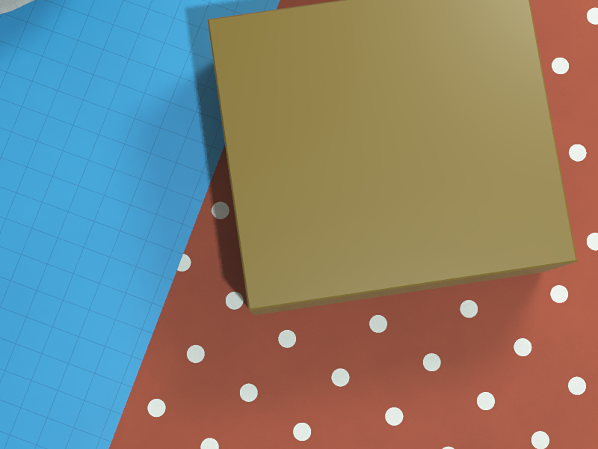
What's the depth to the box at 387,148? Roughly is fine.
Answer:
around 19 inches
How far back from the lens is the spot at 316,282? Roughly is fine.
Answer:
around 19 inches
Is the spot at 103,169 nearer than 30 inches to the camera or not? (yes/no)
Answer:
yes
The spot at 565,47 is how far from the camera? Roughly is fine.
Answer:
around 22 inches
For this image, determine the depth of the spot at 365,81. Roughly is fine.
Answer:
around 19 inches
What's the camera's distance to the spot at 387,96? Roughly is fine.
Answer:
around 19 inches
